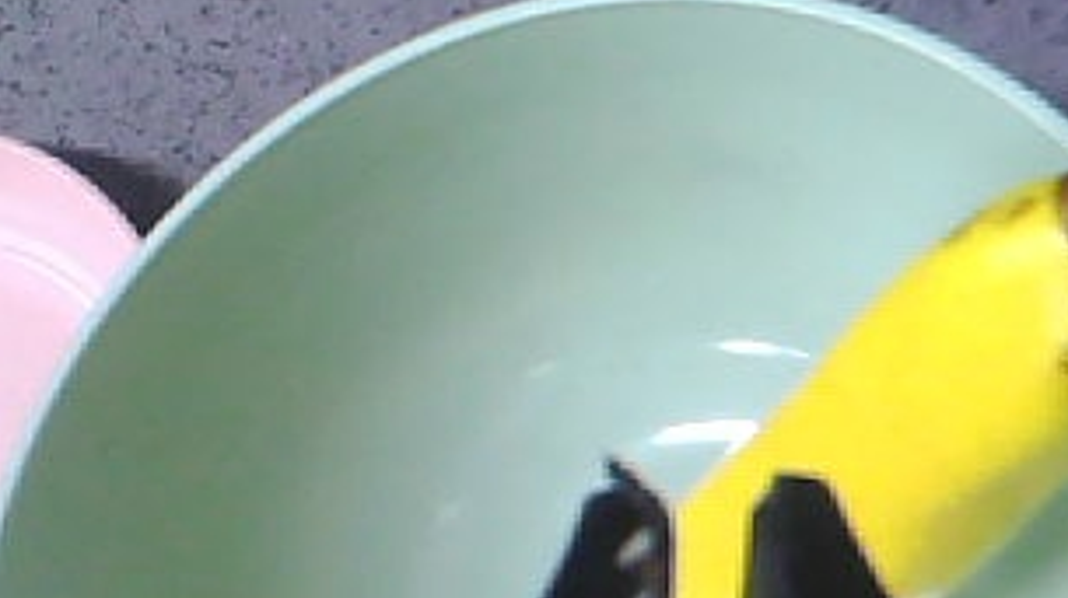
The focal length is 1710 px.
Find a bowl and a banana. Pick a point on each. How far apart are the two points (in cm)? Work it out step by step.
Bowl: at (572, 232), depth ≈ 32.2 cm
Banana: at (1013, 347), depth ≈ 22.4 cm
Offset in the image plane ≈ 6.5 cm
Depth offset = 32.2 - 22.4 = 9.8 cm
Straight-line distance = sqrt(offset in the image plane^2 + depth offset^2) = sqrt(6.5^2 + 9.8^2) = 11.8 cm
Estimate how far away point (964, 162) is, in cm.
27.0
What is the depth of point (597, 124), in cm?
30.4
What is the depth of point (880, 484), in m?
0.245
